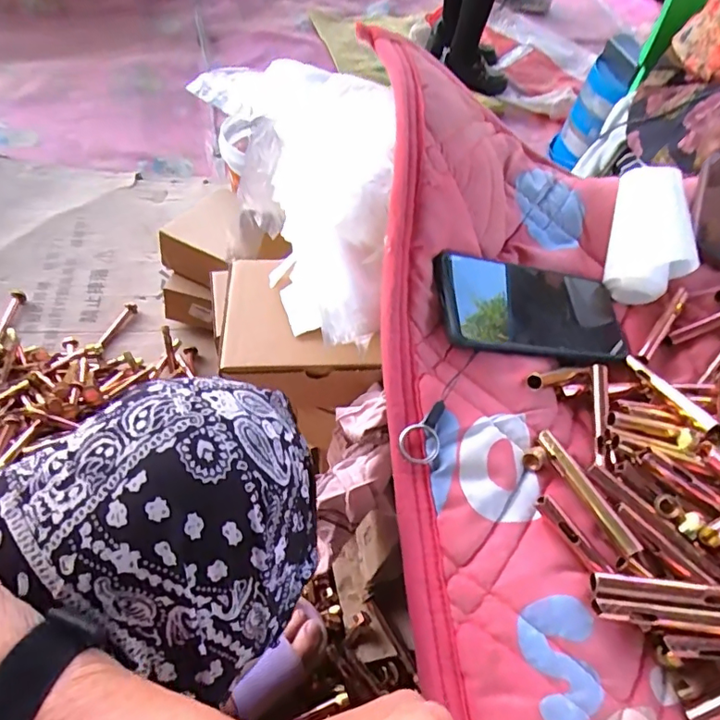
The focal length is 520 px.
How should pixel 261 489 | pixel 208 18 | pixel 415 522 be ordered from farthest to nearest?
pixel 208 18, pixel 415 522, pixel 261 489

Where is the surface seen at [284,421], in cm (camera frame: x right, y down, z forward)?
(-4.1, 3.3, 28.2)

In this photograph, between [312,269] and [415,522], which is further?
[312,269]

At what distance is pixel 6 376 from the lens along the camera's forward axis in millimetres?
763

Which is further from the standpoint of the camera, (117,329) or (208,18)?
(208,18)

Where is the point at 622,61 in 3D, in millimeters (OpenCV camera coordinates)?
(614, -698, 1220)

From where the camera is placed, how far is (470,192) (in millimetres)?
402

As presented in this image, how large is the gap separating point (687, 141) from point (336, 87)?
27.00 inches

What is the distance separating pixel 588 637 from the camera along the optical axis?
0.895ft

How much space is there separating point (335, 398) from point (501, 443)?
0.199 meters

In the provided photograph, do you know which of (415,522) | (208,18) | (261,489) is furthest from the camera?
(208,18)

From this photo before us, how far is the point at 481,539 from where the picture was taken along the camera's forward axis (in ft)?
0.982

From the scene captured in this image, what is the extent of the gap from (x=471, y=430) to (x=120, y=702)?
0.225 meters

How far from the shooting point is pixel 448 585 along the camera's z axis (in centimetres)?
29.1

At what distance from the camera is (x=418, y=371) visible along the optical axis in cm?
34.2

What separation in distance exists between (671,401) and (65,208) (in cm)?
99.2

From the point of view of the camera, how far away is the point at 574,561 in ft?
0.961

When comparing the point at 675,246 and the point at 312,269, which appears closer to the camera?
the point at 675,246

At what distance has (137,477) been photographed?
0.761ft

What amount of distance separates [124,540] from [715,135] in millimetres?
908

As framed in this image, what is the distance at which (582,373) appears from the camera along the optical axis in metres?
0.387

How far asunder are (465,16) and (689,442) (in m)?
1.507

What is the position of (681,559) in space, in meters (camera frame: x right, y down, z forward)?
(0.180, 0.111, 0.291)
